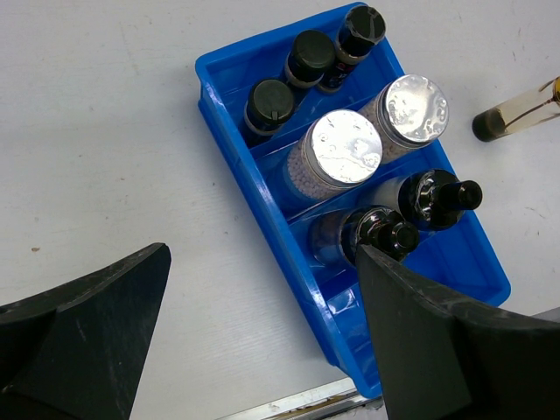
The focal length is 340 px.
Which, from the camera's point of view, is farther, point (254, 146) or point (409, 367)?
point (254, 146)

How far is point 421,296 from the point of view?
3.43 inches

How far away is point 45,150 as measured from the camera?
13.52 inches

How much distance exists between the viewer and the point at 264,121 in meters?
0.291

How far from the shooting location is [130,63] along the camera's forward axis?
37.3 cm

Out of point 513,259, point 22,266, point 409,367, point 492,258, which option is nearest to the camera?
point 409,367

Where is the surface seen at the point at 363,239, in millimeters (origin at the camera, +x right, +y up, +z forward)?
(75, -22, 286)

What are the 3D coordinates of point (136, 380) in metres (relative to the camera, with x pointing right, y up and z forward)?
(-0.048, -0.058, 0.119)

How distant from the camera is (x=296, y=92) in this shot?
34.9cm

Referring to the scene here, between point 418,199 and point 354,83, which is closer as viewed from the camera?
point 418,199

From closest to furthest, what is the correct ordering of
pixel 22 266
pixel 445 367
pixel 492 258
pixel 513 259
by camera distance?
pixel 445 367
pixel 22 266
pixel 492 258
pixel 513 259

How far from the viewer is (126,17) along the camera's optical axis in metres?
0.378

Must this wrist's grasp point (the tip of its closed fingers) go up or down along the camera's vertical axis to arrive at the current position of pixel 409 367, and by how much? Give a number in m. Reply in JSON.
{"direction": "down", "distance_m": 0.024}

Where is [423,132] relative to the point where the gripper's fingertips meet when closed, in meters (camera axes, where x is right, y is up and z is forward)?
(0.124, 0.080, 0.119)

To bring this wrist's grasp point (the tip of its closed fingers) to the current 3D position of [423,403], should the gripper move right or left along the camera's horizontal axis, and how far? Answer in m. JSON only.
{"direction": "right", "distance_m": 0.041}

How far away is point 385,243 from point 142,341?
0.207 meters

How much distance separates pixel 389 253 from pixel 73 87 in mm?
355

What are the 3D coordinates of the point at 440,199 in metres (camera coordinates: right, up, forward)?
(0.145, 0.012, 0.296)

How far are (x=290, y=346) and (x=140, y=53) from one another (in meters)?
0.364

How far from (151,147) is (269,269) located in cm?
18.4

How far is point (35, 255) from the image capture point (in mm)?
331

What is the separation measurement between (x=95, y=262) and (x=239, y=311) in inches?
6.11

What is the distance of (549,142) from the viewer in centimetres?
50.5

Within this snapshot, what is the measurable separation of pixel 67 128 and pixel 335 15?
0.295 metres

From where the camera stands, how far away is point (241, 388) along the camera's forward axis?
1.191 ft

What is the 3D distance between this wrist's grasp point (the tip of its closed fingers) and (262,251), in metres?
0.236

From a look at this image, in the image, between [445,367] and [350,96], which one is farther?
[350,96]
